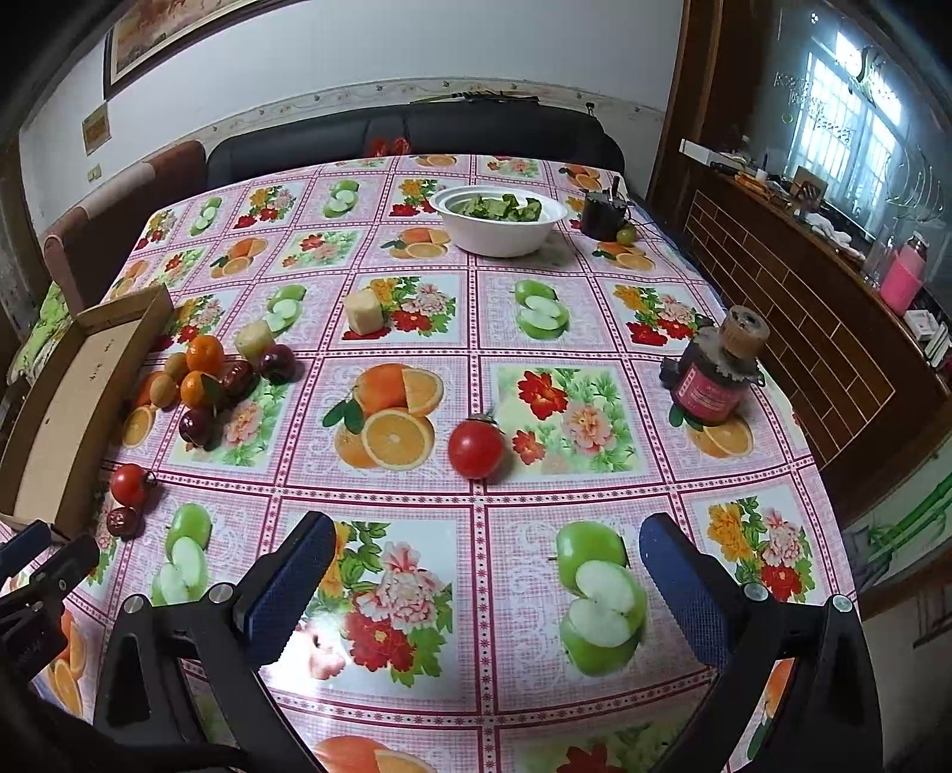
Query: Tell me how far into the scene the tomato at (x=477, y=444) sits, measured from the camera.
[1] 384 millimeters
[2] 199 millimeters
Result: 2
Query: Would you mind estimating how wide the tomato at (x=477, y=444) is?
[1] 55 millimeters
[2] 18 millimeters
[3] 96 millimeters
[4] 31 millimeters
Result: 4
Query: Please report the distance between the lens and the red label at (x=708, y=401).
[1] 335 millimeters
[2] 230 millimeters
[3] 158 millimeters
Result: 2
